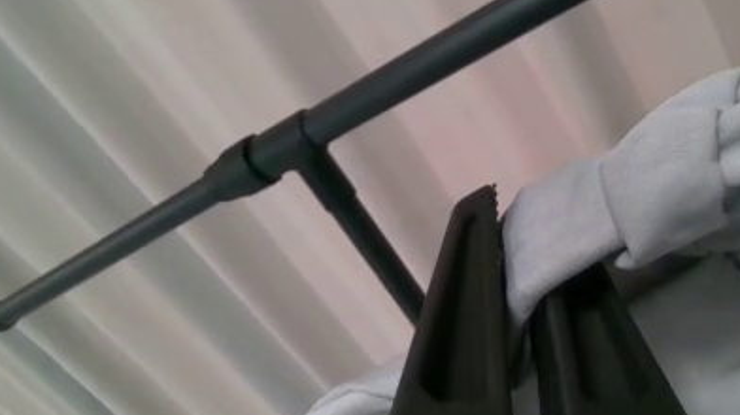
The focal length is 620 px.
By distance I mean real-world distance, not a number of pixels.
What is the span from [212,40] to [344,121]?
83.4cm

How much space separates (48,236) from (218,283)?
38.6cm

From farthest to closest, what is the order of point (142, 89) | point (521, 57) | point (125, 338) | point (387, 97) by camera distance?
point (125, 338) → point (142, 89) → point (521, 57) → point (387, 97)

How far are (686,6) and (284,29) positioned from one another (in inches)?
26.54

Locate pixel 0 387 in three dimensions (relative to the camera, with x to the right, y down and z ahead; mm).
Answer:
(-913, 454, 1654)

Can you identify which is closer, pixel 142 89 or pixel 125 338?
pixel 142 89

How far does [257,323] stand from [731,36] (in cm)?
112.7

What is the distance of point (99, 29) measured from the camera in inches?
47.85

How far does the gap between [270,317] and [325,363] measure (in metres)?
0.172

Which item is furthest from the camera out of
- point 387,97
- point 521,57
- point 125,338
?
point 125,338

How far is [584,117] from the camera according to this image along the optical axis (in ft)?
3.363

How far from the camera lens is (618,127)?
39.78 inches

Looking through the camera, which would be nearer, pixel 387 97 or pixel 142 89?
pixel 387 97

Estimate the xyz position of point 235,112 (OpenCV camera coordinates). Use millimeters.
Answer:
(-251, -182, 1231)

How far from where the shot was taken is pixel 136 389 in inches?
64.22

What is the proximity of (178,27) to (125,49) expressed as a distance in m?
0.128

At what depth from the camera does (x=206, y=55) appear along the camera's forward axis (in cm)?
118.2

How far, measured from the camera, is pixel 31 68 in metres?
1.278

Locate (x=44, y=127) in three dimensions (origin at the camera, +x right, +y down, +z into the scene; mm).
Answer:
(-647, -160, 1339)

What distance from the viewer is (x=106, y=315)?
153.8cm

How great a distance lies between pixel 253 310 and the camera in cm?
142.9

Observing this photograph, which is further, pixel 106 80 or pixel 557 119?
pixel 106 80

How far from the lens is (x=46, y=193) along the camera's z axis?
55.36 inches
